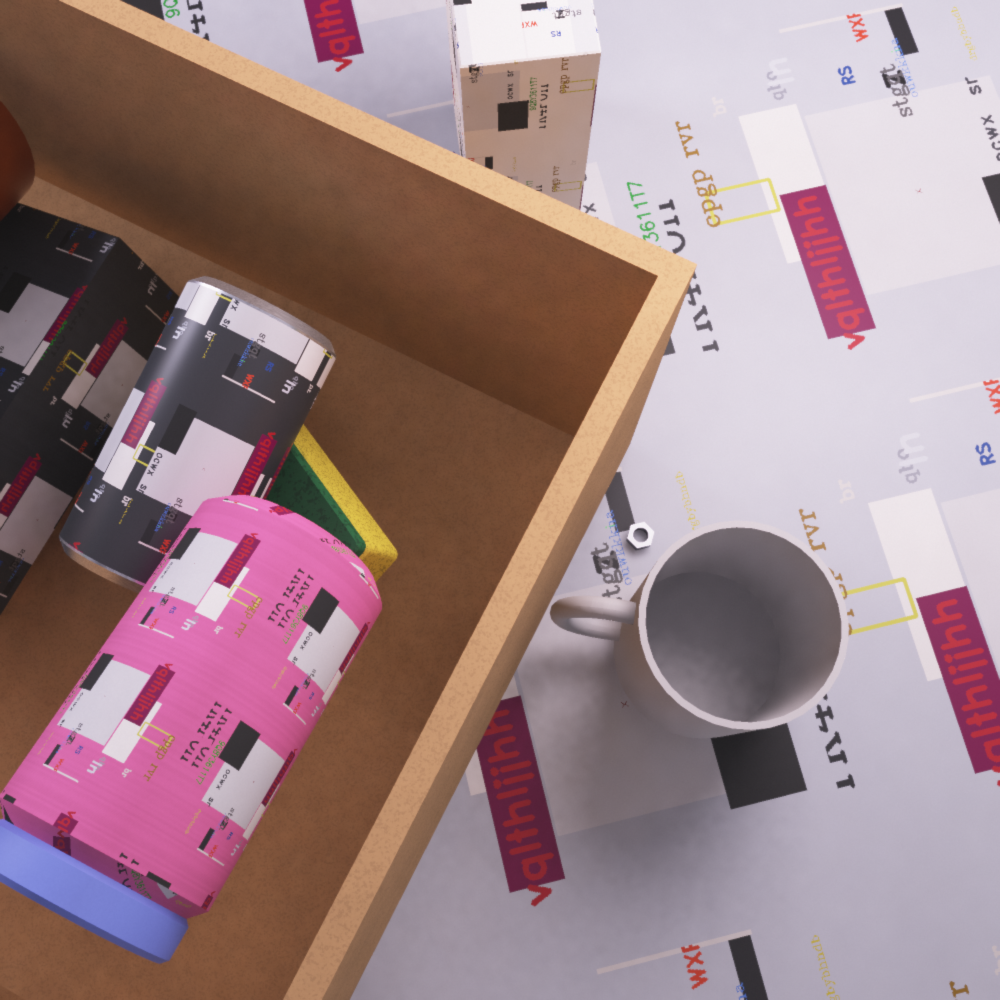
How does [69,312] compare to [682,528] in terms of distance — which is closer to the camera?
[69,312]

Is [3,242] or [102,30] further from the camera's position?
[3,242]

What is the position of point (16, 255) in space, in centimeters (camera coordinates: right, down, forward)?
(-23.3, -11.8, 52.6)

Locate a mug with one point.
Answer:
(723,631)

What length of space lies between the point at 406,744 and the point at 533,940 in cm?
11.5

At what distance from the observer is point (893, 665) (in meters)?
0.572

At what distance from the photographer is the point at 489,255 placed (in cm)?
44.0

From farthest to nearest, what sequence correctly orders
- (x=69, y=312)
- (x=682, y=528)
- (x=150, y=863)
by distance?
(x=682, y=528) → (x=69, y=312) → (x=150, y=863)

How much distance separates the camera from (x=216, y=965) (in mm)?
535

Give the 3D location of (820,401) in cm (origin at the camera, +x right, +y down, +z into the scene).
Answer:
(17.8, -5.5, 60.8)

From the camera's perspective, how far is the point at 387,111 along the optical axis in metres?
0.655

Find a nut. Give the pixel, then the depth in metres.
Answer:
(643, 528), 0.585 metres

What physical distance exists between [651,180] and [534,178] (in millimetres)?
101

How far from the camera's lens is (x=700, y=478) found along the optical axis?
59.8cm

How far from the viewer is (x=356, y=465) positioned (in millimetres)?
597

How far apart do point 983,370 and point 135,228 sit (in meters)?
0.490

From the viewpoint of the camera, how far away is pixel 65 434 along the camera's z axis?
1.717ft

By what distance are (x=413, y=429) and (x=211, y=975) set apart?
0.295 meters

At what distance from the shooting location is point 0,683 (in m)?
0.569
